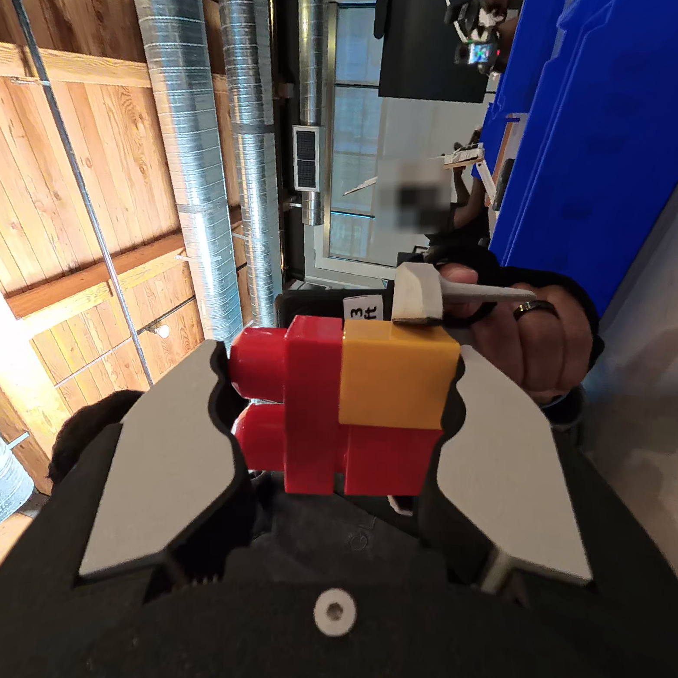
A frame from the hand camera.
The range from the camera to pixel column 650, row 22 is 0.24 m.
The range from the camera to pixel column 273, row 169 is 3.59 m.
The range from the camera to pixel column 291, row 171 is 4.95 m.
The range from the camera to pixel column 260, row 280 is 3.96 m.
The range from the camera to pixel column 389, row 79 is 3.45 m.
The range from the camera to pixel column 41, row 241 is 2.44 m.
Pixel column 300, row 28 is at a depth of 3.96 m.
